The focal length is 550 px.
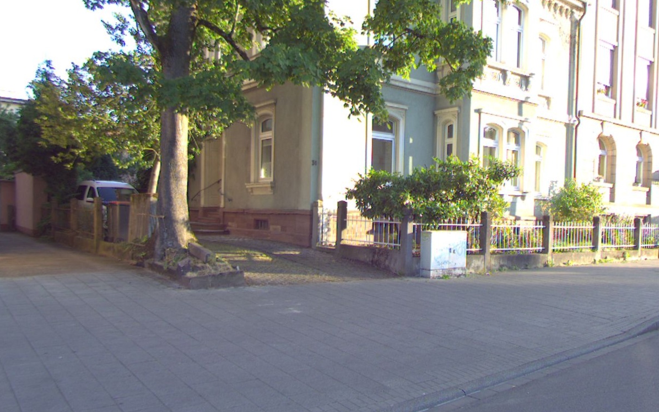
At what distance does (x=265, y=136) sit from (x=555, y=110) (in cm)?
1137

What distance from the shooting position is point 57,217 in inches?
784

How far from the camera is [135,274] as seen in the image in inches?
382

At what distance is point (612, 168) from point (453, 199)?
621 inches

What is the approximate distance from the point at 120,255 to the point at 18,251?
3476 mm

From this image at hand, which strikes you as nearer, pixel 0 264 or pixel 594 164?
pixel 0 264

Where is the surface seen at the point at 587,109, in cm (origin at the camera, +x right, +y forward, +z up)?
(1045, 2182, 376)

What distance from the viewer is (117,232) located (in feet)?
44.4

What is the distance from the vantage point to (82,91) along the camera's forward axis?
12991 mm

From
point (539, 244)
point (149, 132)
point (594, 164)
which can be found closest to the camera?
point (149, 132)

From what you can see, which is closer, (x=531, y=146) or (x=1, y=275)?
(x=1, y=275)

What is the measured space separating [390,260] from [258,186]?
6.28 m

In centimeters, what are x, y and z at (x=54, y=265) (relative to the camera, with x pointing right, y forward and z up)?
(-530, 1075, -112)

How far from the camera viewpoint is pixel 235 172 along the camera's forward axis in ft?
59.3

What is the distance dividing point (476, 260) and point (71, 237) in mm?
11763

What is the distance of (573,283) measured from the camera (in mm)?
11105

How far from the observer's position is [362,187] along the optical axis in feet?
41.5

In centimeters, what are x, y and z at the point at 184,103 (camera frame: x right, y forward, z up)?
(-233, 902, 159)

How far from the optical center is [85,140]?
13.4 meters

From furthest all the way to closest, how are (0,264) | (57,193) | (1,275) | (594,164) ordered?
(594,164) > (57,193) > (0,264) > (1,275)

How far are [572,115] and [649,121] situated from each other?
22.7ft

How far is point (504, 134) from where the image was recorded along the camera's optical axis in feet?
56.0

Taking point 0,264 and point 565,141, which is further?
point 565,141
